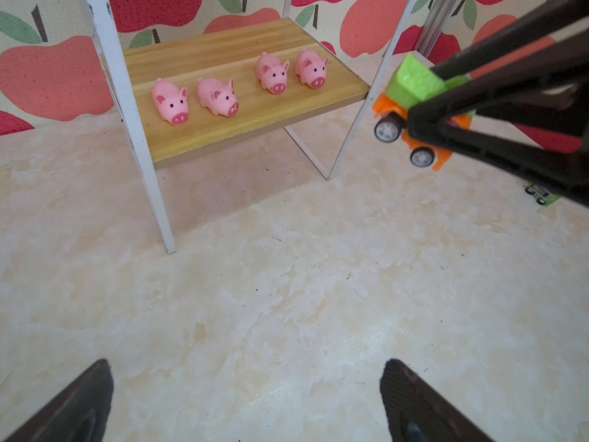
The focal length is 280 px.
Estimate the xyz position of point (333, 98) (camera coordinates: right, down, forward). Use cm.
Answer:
(4.3, -13.8, 34.4)

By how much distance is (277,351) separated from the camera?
333 millimetres

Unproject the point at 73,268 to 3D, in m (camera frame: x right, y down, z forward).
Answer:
(-0.293, 0.060, 0.327)

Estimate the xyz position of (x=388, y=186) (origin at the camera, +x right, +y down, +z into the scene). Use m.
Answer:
(0.155, -0.057, 0.512)

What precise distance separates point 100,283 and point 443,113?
389 mm

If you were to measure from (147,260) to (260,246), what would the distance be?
15.9 centimetres

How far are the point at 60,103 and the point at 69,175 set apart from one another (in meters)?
0.144

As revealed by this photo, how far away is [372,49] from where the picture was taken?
753 mm

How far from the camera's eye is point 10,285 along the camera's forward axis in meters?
0.299

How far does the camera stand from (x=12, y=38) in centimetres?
34.1

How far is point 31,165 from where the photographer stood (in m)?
0.392

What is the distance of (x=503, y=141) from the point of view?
12.7 cm

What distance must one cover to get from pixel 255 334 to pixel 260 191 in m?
0.210

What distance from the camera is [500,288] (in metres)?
0.443

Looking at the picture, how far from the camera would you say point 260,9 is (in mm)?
525

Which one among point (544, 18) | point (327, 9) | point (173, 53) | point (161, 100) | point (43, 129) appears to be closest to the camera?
point (544, 18)

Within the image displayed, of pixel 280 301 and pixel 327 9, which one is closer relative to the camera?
pixel 280 301

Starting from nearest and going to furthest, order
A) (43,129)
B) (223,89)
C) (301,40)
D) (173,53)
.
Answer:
(223,89), (173,53), (301,40), (43,129)

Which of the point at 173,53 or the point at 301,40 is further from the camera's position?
the point at 301,40

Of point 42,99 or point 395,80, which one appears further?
point 42,99

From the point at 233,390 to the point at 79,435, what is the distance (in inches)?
10.21

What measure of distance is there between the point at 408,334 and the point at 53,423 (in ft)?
1.261

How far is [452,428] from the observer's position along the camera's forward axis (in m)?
0.073
